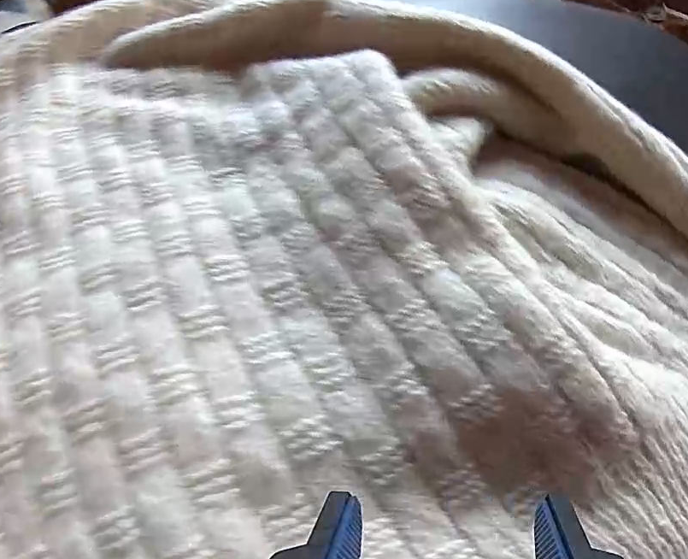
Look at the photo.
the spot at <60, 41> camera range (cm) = 28.2
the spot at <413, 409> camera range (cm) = 17.4
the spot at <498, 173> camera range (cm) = 24.3
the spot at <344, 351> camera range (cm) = 18.7
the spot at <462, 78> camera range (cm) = 25.6
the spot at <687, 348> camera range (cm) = 19.2
